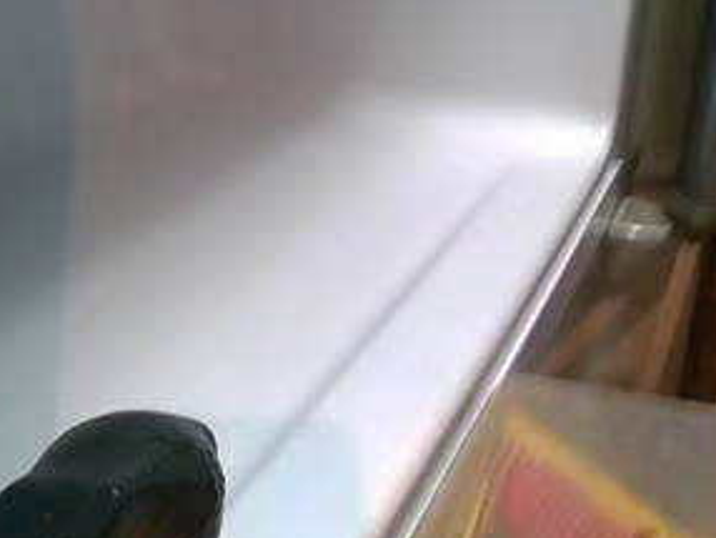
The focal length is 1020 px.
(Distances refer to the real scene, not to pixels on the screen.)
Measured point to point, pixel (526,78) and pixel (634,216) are 2.8 in apart.
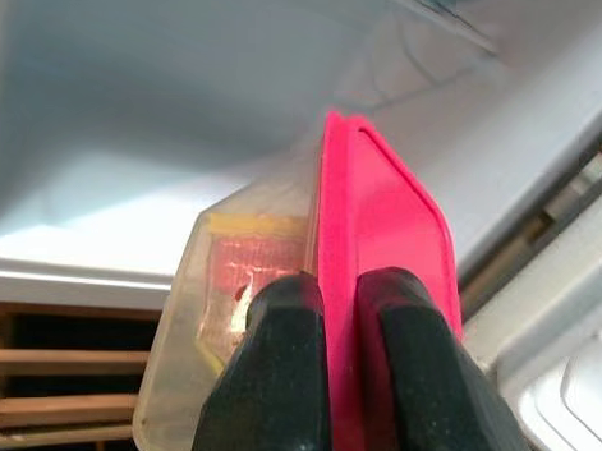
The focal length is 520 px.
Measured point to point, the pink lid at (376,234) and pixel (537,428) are 10.6 in apart.
